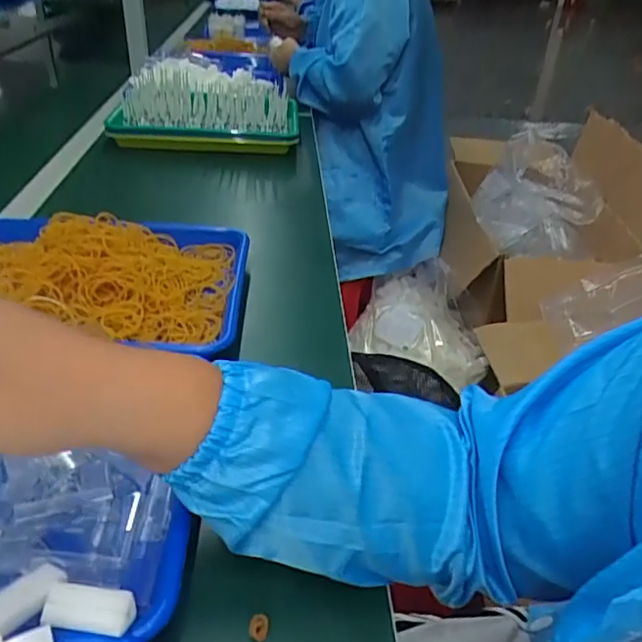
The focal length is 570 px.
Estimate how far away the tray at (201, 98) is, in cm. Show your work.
Edge pixels: (107, 119), (298, 124)
Actual size ≈ 35.2 cm
Size in pixels = √((298 - 107)² + (124 - 119)²) = 191 px
Distance from the camera = focal length · actual size / size in pixels = 570 · 35.2 / 191 = 105.0 cm
